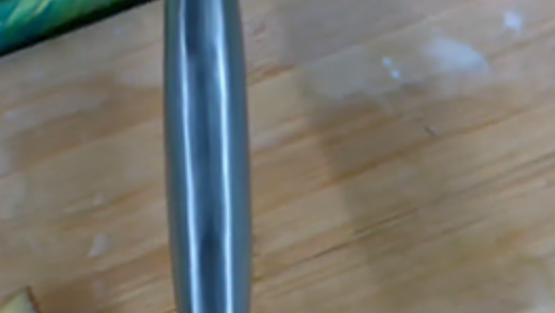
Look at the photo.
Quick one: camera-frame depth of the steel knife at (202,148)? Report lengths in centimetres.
17.3cm
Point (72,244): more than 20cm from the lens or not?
yes
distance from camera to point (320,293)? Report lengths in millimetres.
290mm
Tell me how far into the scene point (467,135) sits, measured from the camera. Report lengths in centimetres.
30.1cm
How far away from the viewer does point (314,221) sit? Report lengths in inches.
11.6in
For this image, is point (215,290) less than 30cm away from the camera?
yes
